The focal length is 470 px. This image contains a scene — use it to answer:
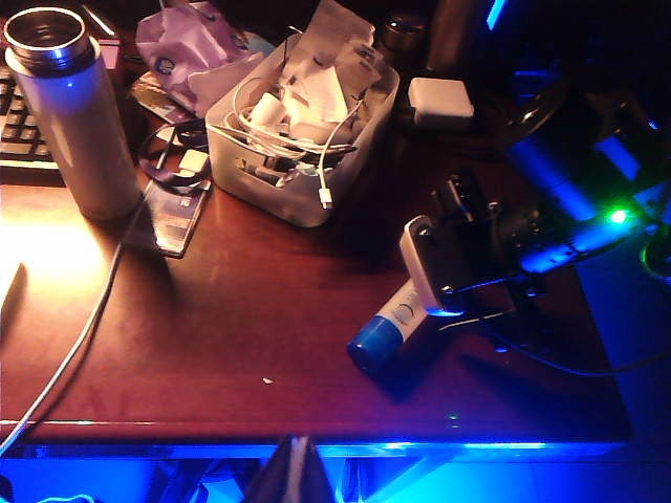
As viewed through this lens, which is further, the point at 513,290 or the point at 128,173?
the point at 128,173

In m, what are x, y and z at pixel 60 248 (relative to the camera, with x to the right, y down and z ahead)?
(-0.282, -0.004, 0.475)

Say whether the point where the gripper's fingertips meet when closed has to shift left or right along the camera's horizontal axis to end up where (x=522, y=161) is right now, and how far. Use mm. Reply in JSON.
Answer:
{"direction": "right", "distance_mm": 127}

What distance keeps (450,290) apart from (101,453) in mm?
324

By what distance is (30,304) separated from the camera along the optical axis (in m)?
0.439

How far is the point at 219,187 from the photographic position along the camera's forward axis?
547mm

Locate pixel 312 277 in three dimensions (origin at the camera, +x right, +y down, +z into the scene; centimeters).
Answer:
(-3.3, 2.6, 50.1)

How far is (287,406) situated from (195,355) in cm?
9.6

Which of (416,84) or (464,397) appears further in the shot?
(416,84)

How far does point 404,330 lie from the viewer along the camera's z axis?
0.443 metres

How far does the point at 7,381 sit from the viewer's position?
39.9 cm

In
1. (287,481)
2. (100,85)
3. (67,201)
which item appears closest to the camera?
(287,481)

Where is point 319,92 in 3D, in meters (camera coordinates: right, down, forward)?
(-0.029, -0.186, 0.555)

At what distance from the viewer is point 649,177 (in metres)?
0.292

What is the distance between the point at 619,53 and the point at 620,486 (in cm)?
154.6

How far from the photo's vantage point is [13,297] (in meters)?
0.440

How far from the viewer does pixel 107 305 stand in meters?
0.450

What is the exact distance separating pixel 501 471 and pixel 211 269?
1.012 meters

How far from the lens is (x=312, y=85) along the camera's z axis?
1.841ft

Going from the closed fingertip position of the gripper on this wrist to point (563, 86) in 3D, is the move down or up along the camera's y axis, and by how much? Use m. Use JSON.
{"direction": "up", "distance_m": 0.144}

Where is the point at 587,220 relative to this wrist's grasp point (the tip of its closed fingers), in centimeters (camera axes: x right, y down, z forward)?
(17.3, -6.0, 22.7)

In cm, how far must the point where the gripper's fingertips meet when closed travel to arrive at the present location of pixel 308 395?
34.9

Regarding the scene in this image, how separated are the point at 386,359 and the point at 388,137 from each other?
32.7 centimetres

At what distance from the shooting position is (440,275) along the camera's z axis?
0.345 meters

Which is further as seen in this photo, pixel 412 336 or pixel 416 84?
pixel 416 84

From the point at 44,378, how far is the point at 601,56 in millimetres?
2102

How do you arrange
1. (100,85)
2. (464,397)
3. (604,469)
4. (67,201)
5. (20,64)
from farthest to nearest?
1. (604,469)
2. (67,201)
3. (464,397)
4. (100,85)
5. (20,64)
